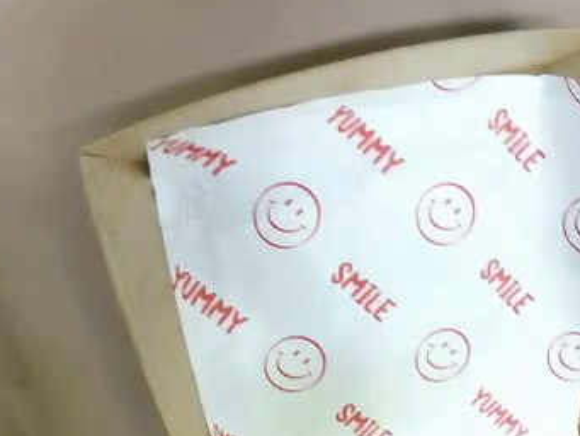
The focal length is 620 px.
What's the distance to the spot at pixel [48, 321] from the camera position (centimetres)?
16.4 centimetres

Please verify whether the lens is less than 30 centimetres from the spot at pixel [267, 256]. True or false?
true

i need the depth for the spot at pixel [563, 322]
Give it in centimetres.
17.8 centimetres

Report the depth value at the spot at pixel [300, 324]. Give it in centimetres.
17.2 centimetres

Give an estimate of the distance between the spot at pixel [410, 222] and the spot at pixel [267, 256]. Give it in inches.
1.6 inches

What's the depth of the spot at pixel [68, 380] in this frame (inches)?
6.6 inches

